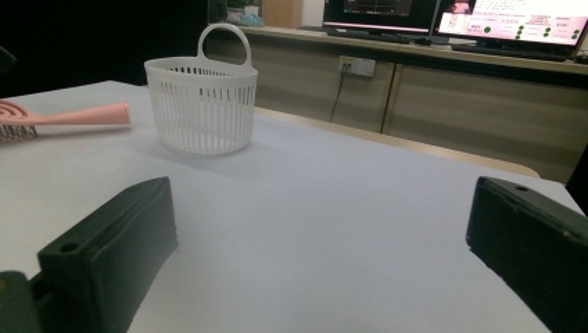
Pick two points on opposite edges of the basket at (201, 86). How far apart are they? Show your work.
Actual size ≈ 12.3 cm
Opposite edges: (152, 100), (256, 82)
Size in pixels = √((256 - 152)² + (100 - 82)²) = 106 px
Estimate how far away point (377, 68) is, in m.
1.432
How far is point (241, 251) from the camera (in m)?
0.220
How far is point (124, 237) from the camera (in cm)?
6.2
